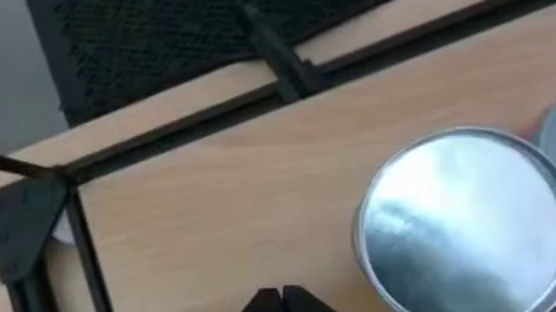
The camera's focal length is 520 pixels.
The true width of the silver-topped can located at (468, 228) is 68mm.
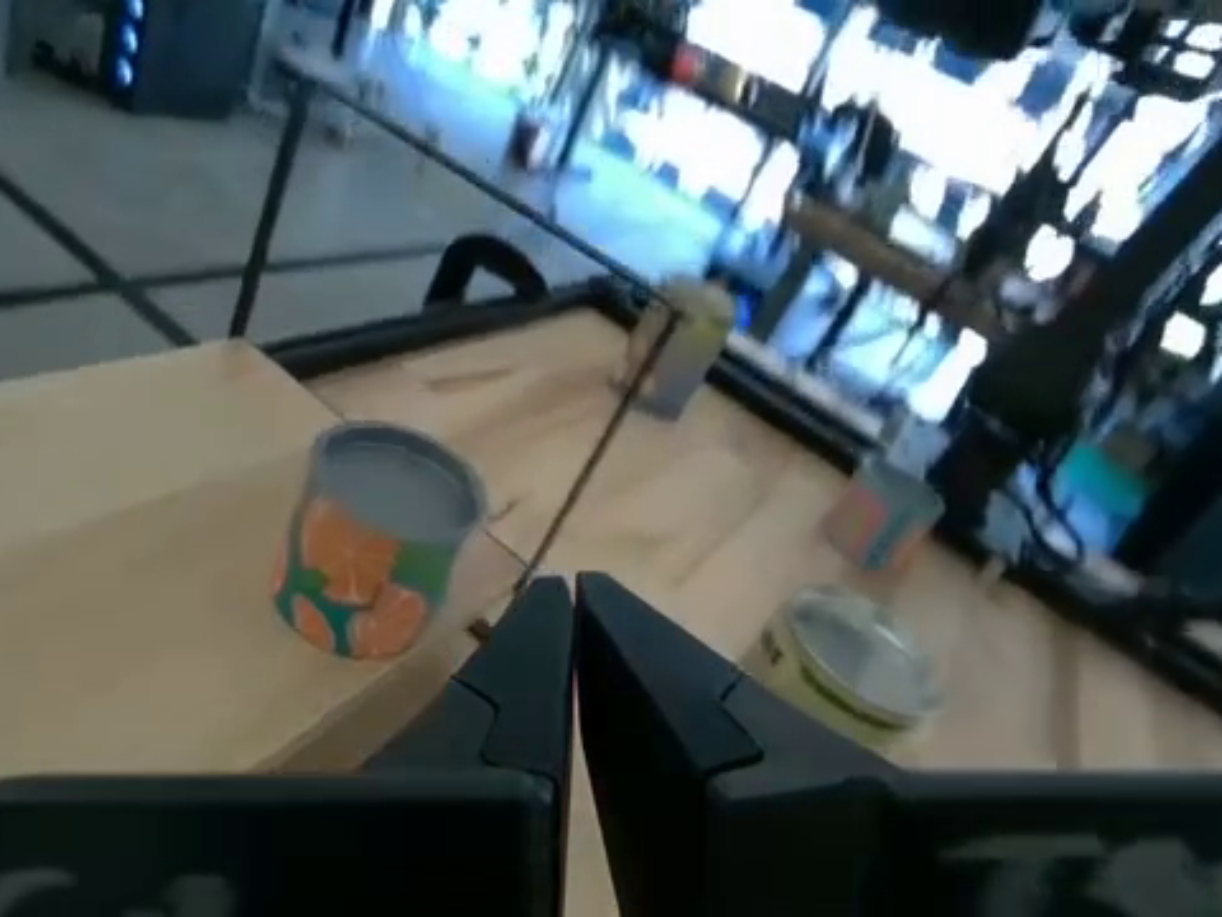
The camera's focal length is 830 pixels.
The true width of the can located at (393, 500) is 55mm.
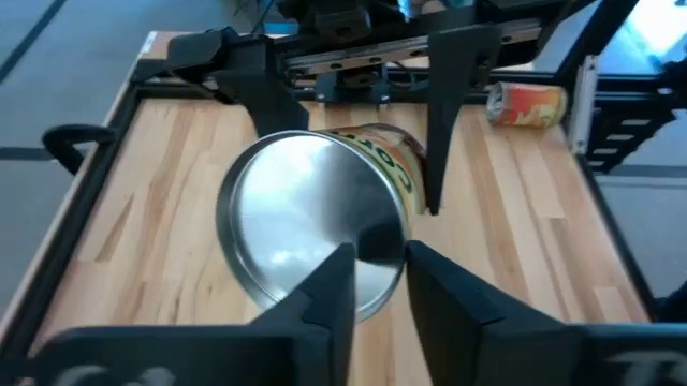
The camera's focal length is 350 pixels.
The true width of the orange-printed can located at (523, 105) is 64mm.
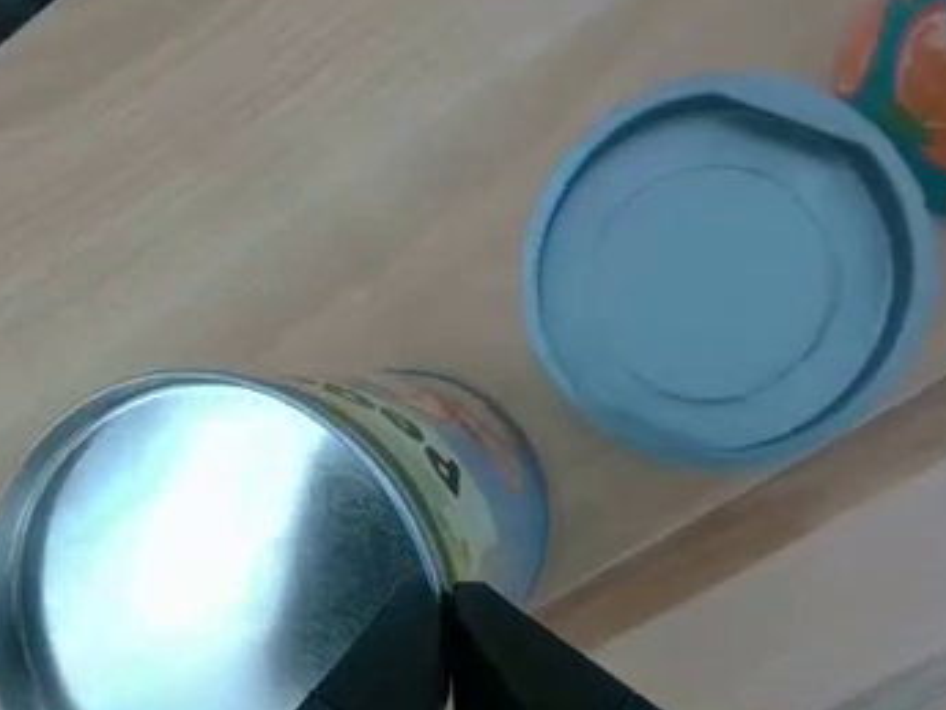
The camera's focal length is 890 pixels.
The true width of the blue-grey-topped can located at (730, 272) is 65mm.
